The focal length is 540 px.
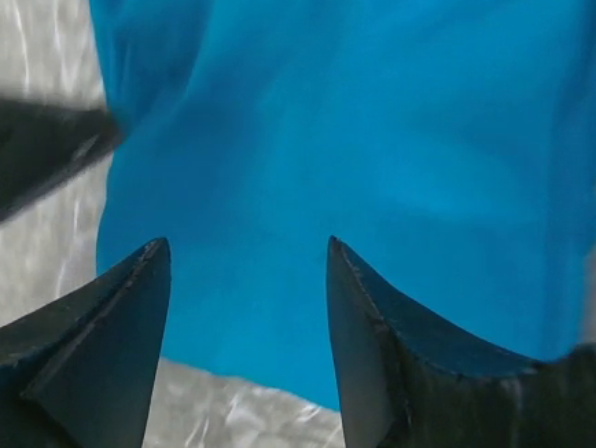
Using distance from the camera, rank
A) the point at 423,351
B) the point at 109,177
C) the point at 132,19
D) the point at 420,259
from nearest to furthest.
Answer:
the point at 423,351 → the point at 420,259 → the point at 132,19 → the point at 109,177

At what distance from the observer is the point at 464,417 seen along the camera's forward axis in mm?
51

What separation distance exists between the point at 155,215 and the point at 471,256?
5.69 inches

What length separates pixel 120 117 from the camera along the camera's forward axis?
17.9 cm

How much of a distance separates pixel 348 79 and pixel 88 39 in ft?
0.556

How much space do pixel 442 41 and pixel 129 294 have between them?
149mm

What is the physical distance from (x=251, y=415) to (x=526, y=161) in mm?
197

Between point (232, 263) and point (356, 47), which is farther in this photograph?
point (232, 263)

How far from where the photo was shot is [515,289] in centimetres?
20.7

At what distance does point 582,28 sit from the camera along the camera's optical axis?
177 mm

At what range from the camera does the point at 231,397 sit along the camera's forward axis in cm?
30.6

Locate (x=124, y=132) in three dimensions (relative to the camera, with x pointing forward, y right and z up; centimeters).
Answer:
(18.1, -6.0, 3.1)

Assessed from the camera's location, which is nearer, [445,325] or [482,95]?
[445,325]

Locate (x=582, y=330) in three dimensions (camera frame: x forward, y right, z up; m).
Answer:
(0.214, 0.108, -0.040)

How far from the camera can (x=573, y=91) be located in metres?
0.185

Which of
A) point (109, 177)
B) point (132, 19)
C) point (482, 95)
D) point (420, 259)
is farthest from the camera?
point (109, 177)

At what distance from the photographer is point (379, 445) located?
0.081 meters

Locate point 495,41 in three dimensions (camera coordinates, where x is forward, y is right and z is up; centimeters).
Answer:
(18.8, 6.9, 6.4)

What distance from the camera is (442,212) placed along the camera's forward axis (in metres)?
0.210

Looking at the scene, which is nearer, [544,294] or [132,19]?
[544,294]

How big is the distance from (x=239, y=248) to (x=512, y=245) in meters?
0.116

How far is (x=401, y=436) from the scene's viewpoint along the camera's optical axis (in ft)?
0.225

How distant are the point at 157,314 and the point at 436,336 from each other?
0.073 meters
